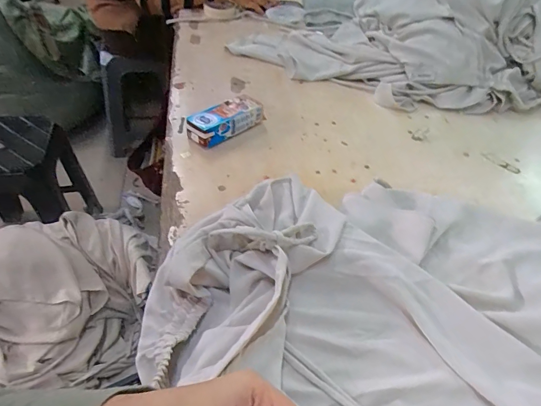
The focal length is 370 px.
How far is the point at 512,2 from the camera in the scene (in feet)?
2.558

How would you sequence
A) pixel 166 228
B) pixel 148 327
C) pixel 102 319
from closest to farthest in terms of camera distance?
pixel 148 327 < pixel 166 228 < pixel 102 319

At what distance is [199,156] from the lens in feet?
2.006

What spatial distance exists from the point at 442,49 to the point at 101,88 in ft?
4.717

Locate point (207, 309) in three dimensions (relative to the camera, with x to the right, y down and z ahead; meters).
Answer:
(-0.073, 0.122, 0.418)

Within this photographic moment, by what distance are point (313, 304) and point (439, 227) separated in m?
0.227

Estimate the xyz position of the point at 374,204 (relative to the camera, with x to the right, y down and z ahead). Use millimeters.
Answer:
(152, 3, 545)

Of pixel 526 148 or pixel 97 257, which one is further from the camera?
pixel 97 257

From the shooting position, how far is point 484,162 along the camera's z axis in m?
0.677

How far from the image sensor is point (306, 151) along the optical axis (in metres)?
0.645

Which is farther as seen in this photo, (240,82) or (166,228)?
(240,82)

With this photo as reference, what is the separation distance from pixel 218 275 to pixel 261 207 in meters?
0.137

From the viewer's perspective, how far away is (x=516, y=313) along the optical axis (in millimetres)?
439

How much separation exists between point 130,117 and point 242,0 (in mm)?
961

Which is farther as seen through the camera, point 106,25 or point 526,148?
point 106,25

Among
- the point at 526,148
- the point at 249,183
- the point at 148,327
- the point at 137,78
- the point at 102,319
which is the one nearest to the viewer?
the point at 148,327

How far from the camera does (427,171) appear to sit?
0.632 meters

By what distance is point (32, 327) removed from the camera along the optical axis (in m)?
0.812

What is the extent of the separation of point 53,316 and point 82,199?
66.6 centimetres

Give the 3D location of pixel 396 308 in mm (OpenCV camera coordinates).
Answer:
(149, 125, 436)

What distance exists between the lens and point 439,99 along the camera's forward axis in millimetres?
790

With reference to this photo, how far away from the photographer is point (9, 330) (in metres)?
0.802

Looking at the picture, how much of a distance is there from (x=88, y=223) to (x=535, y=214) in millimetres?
954
